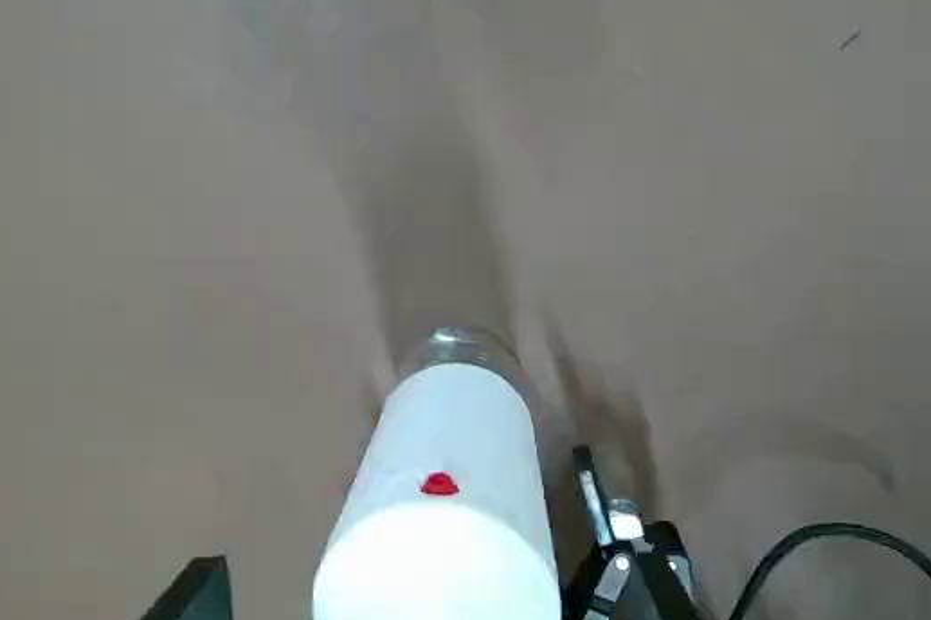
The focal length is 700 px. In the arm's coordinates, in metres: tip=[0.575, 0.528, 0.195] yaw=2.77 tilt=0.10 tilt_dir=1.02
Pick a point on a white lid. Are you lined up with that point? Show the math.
White lid: at (438, 527)
Going straight down, the gripper lands at: (435, 559)
Offset right in the picture ≈ 0.001 m
Offset up in the picture ≈ 0.011 m
Picture right, in the arm's axes = (cos(yaw), sin(yaw)) = (cos(2.77), sin(2.77)) = (-0.932, 0.363)
Picture up, in the arm's axes = (-sin(yaw), cos(yaw)) = (-0.363, -0.932)
Move = offset right × picture right + offset up × picture up = 0.001 × (-0.932, 0.363) + 0.011 × (-0.363, -0.932) = (-0.005, -0.010) m
Goal = tip + move = (0.575, 0.528) + (-0.005, -0.010) = (0.570, 0.518) m
Length of the move = √((-0.005)² + (-0.010)²) = 0.011 m
Lined up (within 0.02 m)? 0.011 < 0.02, so yes
